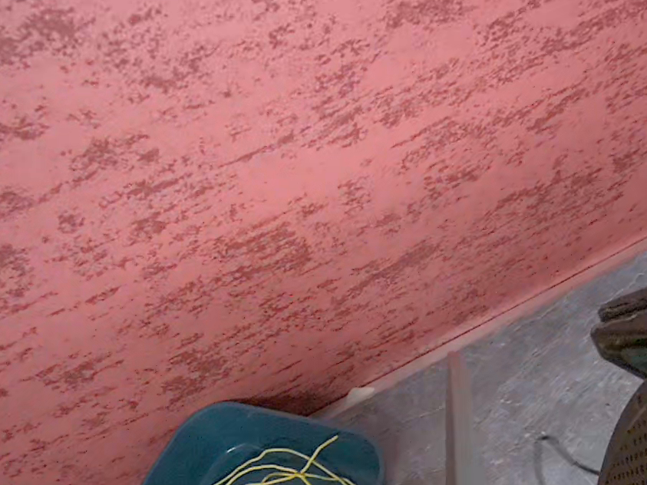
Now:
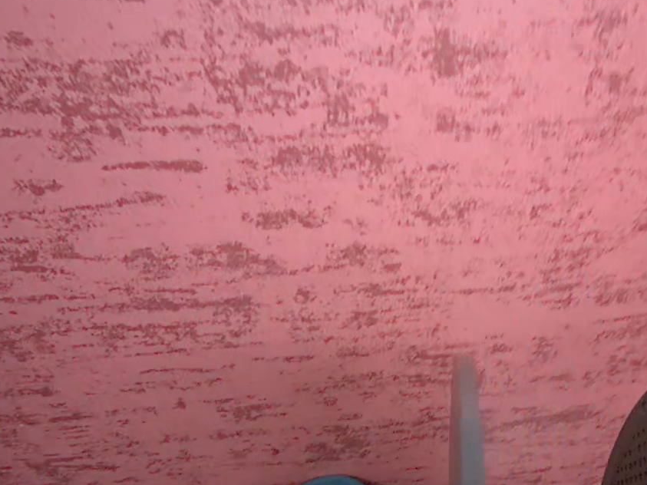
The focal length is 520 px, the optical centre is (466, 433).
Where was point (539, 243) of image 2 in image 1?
[296, 75]
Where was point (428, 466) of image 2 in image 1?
[299, 361]
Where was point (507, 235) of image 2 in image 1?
[257, 76]
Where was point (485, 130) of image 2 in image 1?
out of view
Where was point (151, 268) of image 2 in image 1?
out of view
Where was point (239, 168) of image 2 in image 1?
out of view
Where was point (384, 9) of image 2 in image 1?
out of view
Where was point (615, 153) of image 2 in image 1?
out of view
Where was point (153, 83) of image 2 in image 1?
out of view
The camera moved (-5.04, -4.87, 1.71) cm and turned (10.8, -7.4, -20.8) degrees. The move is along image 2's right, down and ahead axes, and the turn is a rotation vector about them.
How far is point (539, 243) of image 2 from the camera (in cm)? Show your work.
Same point in image 1: (296, 75)
Lens distortion: small, but non-square pixels can throw off triangulation
Depth by eye ~ 41.8 cm
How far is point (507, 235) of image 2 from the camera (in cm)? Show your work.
Same point in image 1: (257, 76)
Lens distortion: small, but non-square pixels can throw off triangulation
Depth by eye ~ 41.1 cm
